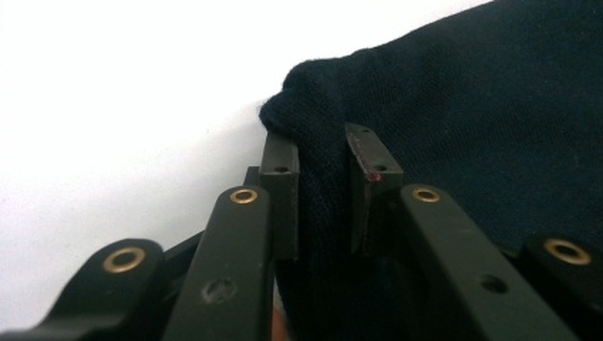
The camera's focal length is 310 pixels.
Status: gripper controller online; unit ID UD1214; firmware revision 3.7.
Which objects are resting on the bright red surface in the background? The background surface is white, not red.
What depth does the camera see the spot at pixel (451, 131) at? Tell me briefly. Its depth is about 12.2 centimeters.
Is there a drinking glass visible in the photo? No, there is not.
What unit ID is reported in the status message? UD1214
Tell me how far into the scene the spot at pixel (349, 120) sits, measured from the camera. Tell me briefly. Maybe 11.8 centimeters.
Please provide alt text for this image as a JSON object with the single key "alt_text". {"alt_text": "A black robotic gripper pinching a fold of dark fabric above a plain white surface."}
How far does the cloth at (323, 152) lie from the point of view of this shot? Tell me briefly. Somewhere near 9.3 centimeters.
